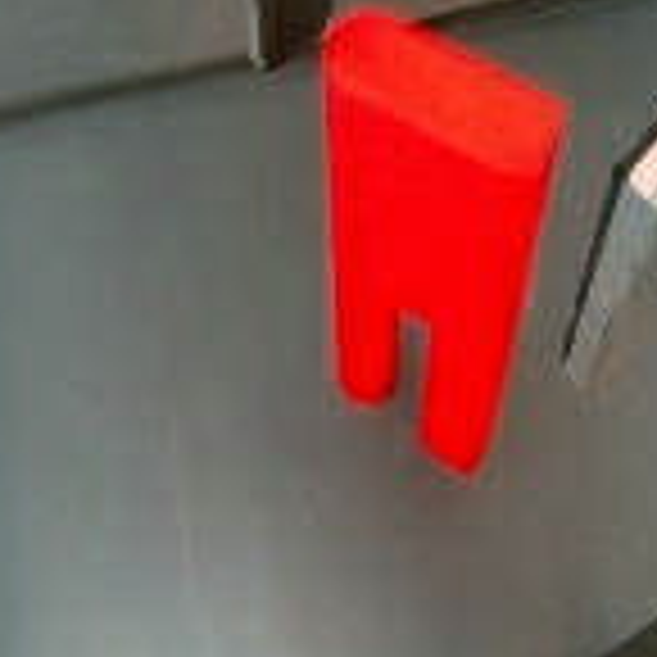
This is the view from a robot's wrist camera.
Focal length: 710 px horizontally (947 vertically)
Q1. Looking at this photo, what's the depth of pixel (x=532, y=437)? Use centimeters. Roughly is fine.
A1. 22 centimeters

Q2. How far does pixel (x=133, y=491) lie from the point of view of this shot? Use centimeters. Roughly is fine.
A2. 22 centimeters

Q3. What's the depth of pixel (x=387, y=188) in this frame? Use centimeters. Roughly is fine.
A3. 16 centimeters

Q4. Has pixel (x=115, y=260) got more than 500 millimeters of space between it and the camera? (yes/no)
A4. No

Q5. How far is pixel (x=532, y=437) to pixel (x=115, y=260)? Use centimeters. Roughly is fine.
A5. 15 centimeters

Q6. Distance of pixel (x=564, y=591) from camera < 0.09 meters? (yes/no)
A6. No

